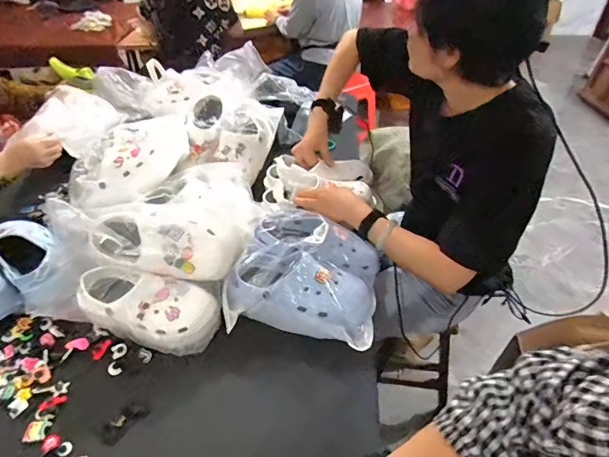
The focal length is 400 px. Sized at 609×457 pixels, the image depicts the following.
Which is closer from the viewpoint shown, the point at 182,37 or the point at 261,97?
the point at 261,97

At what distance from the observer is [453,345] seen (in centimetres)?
157.8

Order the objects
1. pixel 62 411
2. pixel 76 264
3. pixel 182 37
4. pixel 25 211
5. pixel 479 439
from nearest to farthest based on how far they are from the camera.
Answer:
1. pixel 479 439
2. pixel 62 411
3. pixel 76 264
4. pixel 25 211
5. pixel 182 37

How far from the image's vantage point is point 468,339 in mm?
1543

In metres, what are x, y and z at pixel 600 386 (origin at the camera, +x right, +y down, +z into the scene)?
(0.206, 0.110, 0.281)

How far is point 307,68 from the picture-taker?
82.68 inches

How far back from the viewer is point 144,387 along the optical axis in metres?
0.65

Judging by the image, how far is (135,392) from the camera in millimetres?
645

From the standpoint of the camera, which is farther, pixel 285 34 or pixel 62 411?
pixel 285 34

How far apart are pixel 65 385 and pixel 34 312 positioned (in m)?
0.15

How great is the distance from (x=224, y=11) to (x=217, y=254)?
169.3 centimetres

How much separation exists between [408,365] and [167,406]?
0.87m

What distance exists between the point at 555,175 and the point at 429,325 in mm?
1581

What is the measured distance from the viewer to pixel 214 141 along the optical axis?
100.2cm

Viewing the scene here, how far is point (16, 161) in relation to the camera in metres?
0.90

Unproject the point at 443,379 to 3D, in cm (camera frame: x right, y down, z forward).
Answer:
(43.7, 47.6, 126.3)

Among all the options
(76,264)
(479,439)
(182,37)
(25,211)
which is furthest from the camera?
(182,37)

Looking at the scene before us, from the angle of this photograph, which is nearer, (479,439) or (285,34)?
(479,439)

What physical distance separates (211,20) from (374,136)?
1.07 meters

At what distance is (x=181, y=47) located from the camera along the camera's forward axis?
2030 millimetres

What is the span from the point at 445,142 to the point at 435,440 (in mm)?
702

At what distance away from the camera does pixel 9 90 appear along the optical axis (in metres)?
1.23

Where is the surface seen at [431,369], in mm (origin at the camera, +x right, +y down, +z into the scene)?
(402, 445, 1265)
